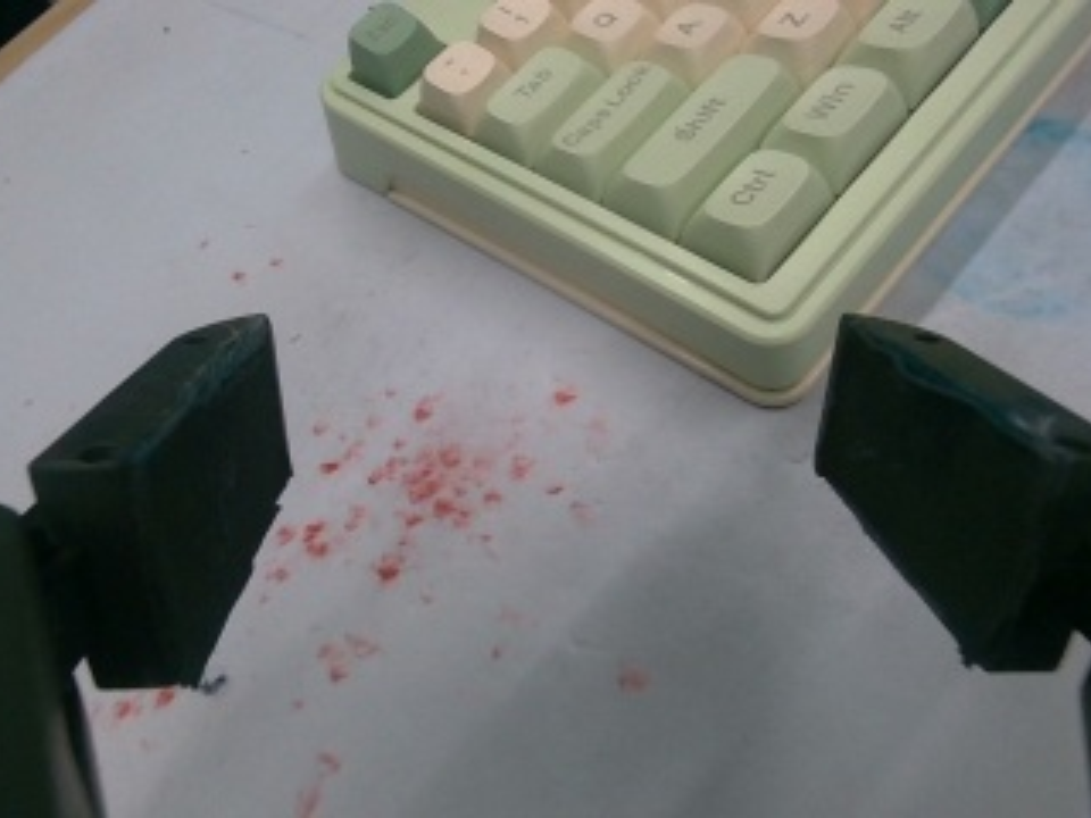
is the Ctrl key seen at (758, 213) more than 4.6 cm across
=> No.
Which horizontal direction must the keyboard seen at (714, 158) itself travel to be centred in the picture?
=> left
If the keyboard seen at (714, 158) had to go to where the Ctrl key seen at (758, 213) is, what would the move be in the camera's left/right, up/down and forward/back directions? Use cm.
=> right: 0.5, then down: 1.3, then back: 1.0
